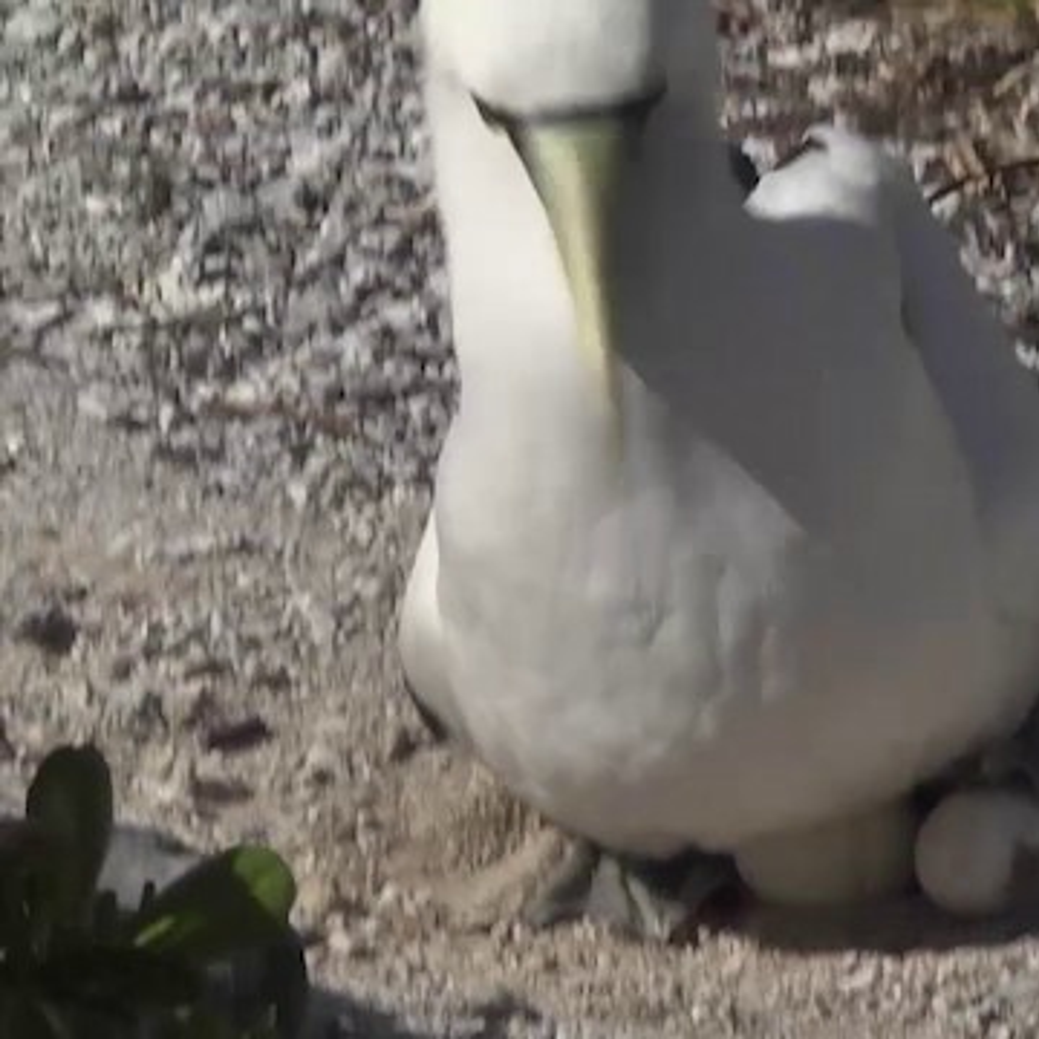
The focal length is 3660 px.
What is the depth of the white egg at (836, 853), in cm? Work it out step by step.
Edges: (743, 881), (917, 830)
Real span: about 16.9 cm
Span in the image = sqrt((917 - 743)^2 + (881 - 830)^2) = 181 px
Distance = focal length * real span / span in the image = 3660 * 16.9 / 181 = 341.7 cm
